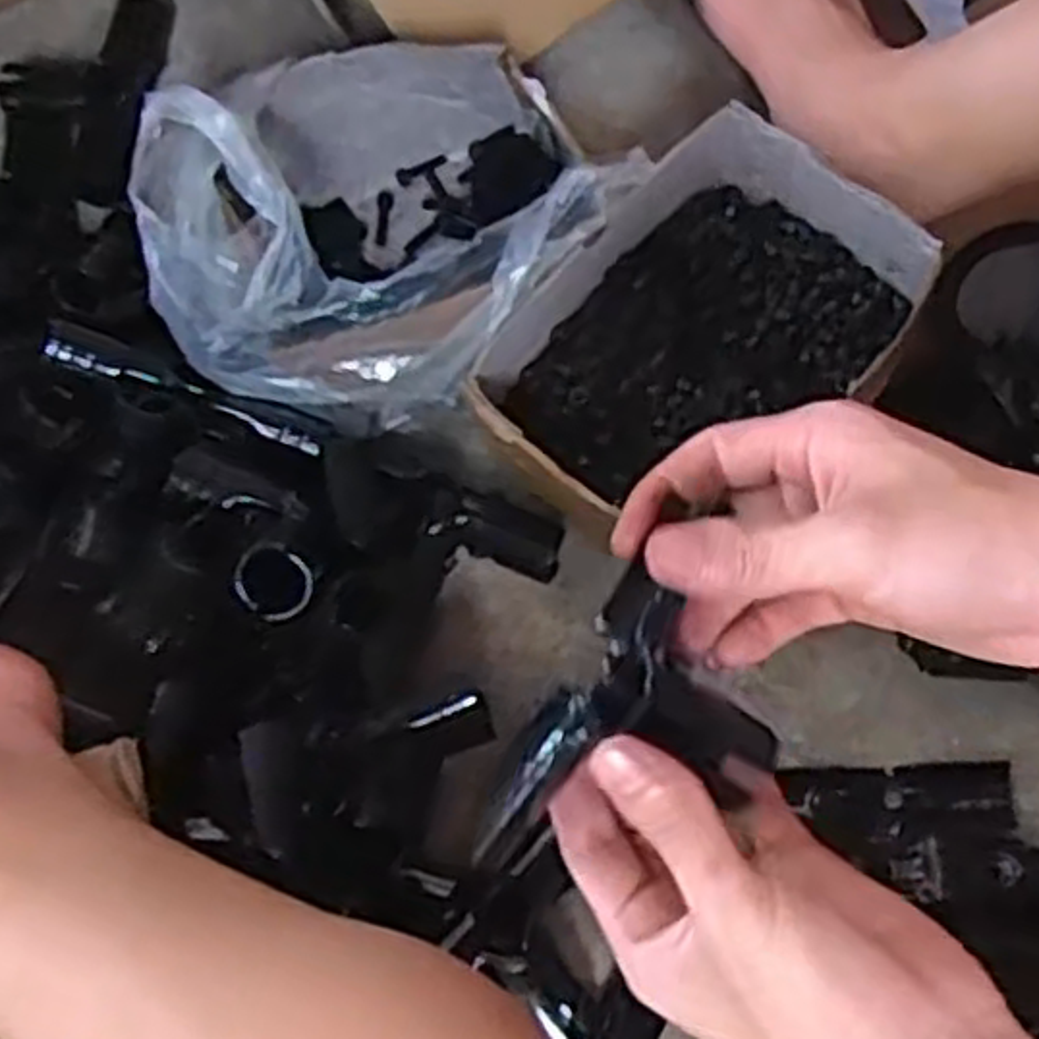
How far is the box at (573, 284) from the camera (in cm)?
62.1
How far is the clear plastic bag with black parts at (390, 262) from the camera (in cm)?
64.3
